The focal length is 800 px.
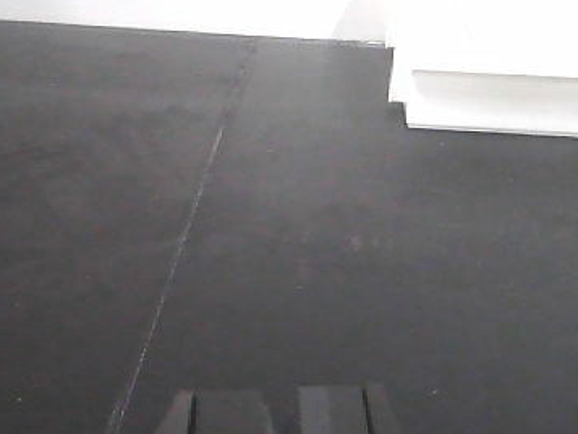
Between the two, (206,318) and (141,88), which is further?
(141,88)

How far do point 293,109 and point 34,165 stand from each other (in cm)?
20.2

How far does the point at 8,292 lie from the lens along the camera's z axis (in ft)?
1.32

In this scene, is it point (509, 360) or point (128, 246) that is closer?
point (509, 360)

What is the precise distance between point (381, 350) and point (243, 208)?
148mm

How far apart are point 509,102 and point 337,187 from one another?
0.515 feet

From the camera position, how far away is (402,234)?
1.523ft

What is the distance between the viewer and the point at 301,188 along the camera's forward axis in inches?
19.99

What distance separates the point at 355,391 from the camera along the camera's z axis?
0.11 m

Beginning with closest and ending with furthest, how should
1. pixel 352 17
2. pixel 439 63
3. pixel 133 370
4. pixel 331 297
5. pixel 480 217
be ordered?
pixel 133 370 < pixel 331 297 < pixel 480 217 < pixel 439 63 < pixel 352 17

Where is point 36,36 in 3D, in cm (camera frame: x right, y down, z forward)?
(-23.3, -16.7, 74.6)

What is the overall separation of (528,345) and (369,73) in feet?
1.20

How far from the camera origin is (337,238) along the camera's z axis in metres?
0.46

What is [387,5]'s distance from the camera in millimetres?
766

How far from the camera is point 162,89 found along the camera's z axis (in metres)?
0.65

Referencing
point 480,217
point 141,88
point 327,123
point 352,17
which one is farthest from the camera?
point 352,17

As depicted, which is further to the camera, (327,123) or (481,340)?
(327,123)

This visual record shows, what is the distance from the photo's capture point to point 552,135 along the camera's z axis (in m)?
0.59

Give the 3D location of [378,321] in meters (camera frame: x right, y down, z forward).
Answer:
(0.044, 0.051, 0.392)

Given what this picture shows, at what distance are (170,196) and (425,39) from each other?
20.8 cm

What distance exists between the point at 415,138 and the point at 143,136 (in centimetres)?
19.4

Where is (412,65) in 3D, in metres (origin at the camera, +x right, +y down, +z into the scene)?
(0.085, -0.104, 0.557)

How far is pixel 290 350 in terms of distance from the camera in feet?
1.22
